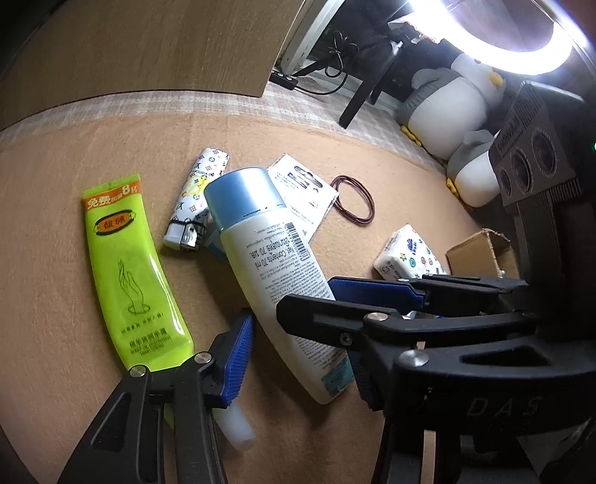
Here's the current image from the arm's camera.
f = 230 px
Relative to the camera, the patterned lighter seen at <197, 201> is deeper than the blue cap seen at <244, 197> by 2.1 cm.
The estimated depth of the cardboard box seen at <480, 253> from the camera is 20.4 cm.
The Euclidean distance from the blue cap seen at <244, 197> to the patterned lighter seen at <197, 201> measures 4.2 cm.
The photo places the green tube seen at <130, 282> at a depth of 9.5 cm.
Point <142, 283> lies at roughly 9.9 cm from the camera.
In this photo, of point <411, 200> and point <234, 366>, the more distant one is point <411, 200>.
